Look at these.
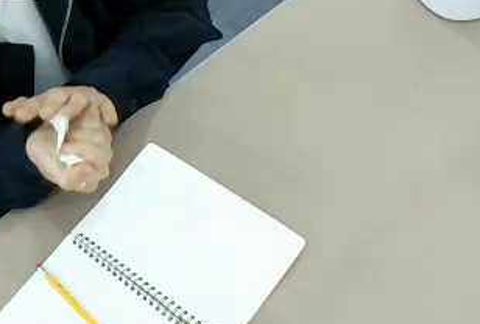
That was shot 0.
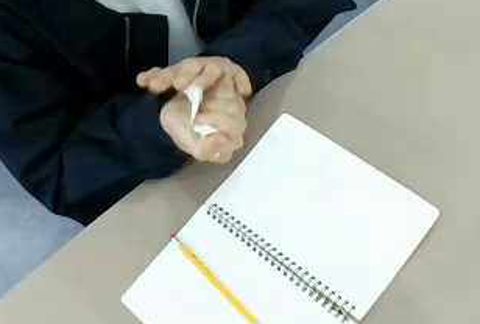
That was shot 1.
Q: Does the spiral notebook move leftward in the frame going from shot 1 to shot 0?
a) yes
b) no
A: a
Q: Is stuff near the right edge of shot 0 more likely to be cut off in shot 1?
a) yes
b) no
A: a
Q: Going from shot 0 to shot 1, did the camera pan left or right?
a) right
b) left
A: b
